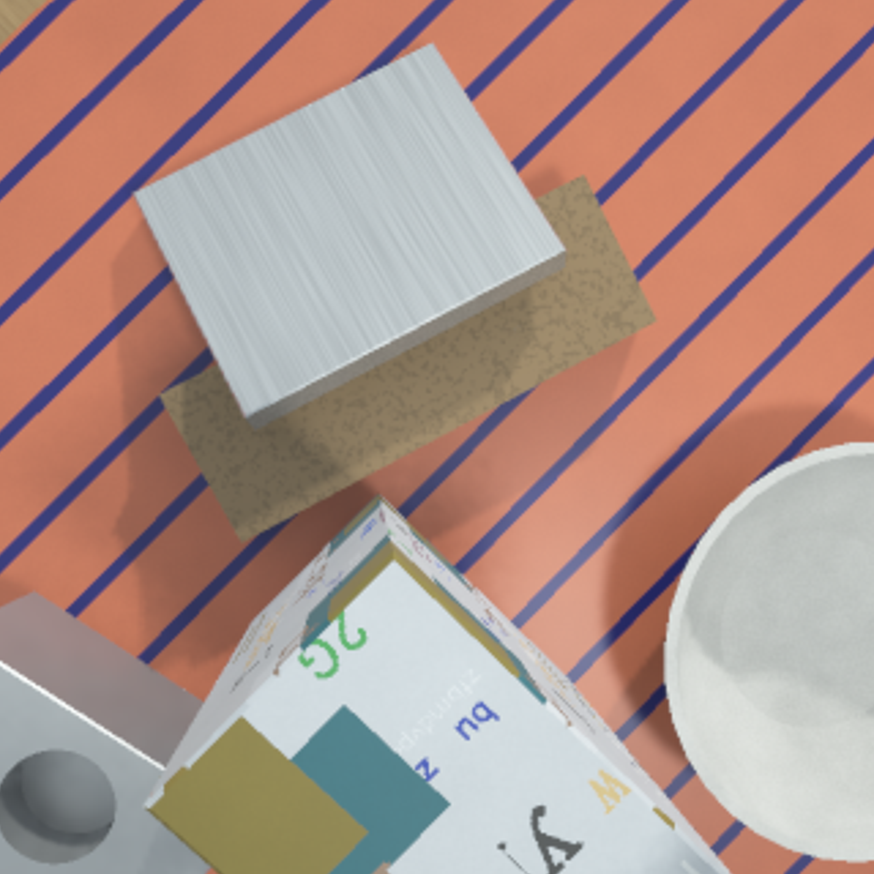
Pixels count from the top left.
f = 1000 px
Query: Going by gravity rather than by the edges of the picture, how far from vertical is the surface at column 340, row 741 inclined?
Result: 90 degrees
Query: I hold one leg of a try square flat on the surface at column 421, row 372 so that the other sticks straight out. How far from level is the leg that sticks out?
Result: 90 degrees
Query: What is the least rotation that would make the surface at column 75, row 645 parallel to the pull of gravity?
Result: 0 degrees
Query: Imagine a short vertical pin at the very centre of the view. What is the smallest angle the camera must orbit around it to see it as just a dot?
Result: 4 degrees
